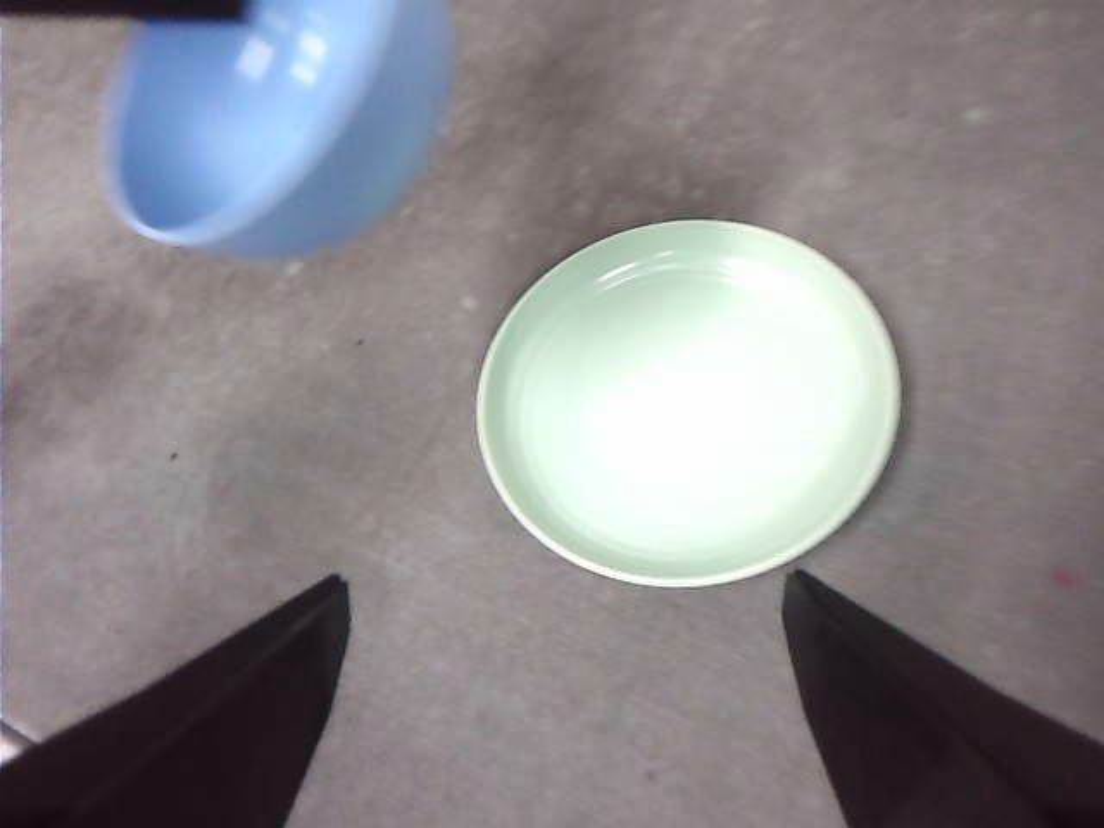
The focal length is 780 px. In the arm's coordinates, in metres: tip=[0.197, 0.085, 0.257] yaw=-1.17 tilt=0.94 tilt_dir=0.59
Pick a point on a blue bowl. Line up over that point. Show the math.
Blue bowl: at (266, 133)
Spot straight below the gripper: (703, 777)
Error right in the picture ≈ -0.142 m
Error up in the picture ≈ 0.219 m
Picture right, in the arm's axes = (cos(yaw), sin(yaw)) = (cos(-1.17), sin(-1.17)) = (0.390, -0.921)
Picture up, in the arm's axes = (-sin(yaw), cos(yaw)) = (0.921, 0.390)
Move = error right × picture right + error up × picture up = -0.142 × (0.390, -0.921) + 0.219 × (0.921, 0.390) = (0.146, 0.216) m
Target = tip + move = (0.197, 0.085) + (0.146, 0.216) = (0.343, 0.301) m
Distance to move = √(0.146² + 0.216²) = 0.261 m
Lined up before the move (within 0.02 m)? 0.261 ≥ 0.02, so no
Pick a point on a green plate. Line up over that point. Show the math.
Green plate: at (692, 387)
Spot straight below the gripper: (703, 777)
Error right in the picture ≈ 0.010 m
Error up in the picture ≈ 0.180 m
Picture right, in the arm's axes = (cos(yaw), sin(yaw)) = (cos(-1.17), sin(-1.17)) = (0.390, -0.921)
Picture up, in the arm's axes = (-sin(yaw), cos(yaw)) = (0.921, 0.390)
Move = error right × picture right + error up × picture up = 0.010 × (0.390, -0.921) + 0.180 × (0.921, 0.390) = (0.170, 0.061) m
Target = tip + move = (0.197, 0.085) + (0.170, 0.061) = (0.367, 0.146) m
Distance to move = √(0.170² + 0.061²) = 0.181 m
Lined up before the move (within 0.02 m)? 0.181 ≥ 0.02, so no
